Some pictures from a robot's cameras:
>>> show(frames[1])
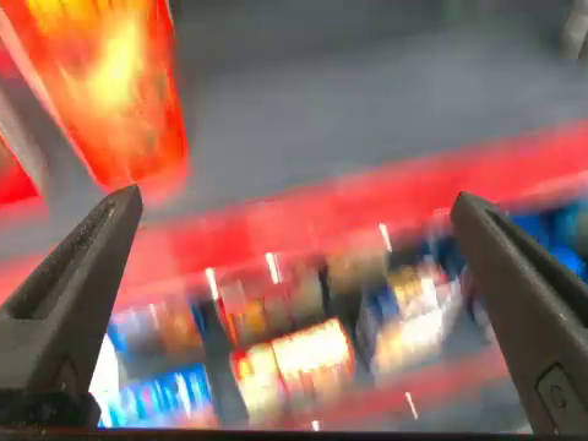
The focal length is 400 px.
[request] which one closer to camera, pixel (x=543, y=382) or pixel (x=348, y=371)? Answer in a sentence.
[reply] Pixel (x=543, y=382) and pixel (x=348, y=371) differ in depth, and the closer of them is pixel (x=543, y=382).
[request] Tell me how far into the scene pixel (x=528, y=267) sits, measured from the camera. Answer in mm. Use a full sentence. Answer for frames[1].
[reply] The distance from the camera to pixel (x=528, y=267) comes out to 95 mm.
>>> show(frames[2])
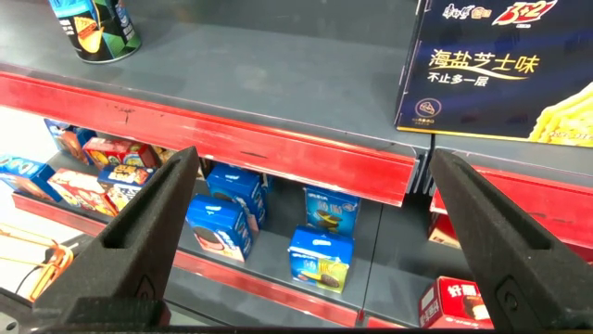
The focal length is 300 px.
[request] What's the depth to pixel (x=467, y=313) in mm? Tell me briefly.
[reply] The camera sees pixel (x=467, y=313) at a depth of 409 mm.
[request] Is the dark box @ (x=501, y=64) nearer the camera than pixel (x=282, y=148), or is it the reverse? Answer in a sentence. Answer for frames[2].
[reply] Between the dark box @ (x=501, y=64) and pixel (x=282, y=148), the one closer to the camera is the dark box @ (x=501, y=64).
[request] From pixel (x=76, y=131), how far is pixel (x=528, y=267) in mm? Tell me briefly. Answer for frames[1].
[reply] The Euclidean distance from pixel (x=76, y=131) to pixel (x=528, y=267) measures 202 mm.
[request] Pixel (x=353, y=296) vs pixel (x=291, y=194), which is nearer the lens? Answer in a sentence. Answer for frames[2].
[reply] The nearer to the camera, of pixel (x=353, y=296) and pixel (x=291, y=194), is pixel (x=353, y=296).
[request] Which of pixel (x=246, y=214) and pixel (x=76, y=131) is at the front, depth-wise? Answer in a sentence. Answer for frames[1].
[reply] Weighing pixel (x=246, y=214) against pixel (x=76, y=131) for camera distance, the nearer is pixel (x=76, y=131).
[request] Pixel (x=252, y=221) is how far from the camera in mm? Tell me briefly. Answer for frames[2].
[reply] The distance between the lens and pixel (x=252, y=221) is 581 mm.
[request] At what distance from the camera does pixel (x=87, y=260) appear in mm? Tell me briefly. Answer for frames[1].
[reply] Pixel (x=87, y=260) lies at roughly 87 mm from the camera.
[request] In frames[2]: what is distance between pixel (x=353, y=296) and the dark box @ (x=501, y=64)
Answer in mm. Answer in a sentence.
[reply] distance from pixel (x=353, y=296) to the dark box @ (x=501, y=64) is roughly 469 mm
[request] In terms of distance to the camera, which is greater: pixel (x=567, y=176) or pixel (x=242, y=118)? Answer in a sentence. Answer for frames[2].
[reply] Seen from the camera, of pixel (x=567, y=176) and pixel (x=242, y=118) the further one is pixel (x=242, y=118).
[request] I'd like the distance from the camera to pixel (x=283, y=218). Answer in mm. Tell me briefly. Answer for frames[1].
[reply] The distance from the camera to pixel (x=283, y=218) is 232 mm.
